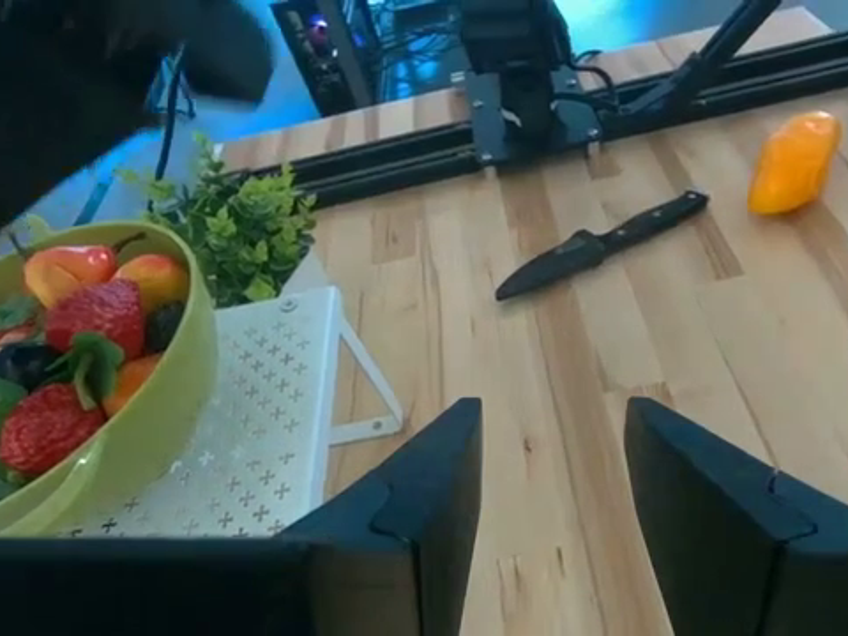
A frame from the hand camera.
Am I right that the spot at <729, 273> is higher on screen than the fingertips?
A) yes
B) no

A)

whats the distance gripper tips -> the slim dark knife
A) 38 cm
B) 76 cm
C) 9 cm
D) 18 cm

A)

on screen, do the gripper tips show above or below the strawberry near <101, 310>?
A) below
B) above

A)

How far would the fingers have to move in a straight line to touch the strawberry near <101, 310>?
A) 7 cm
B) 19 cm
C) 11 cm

B)

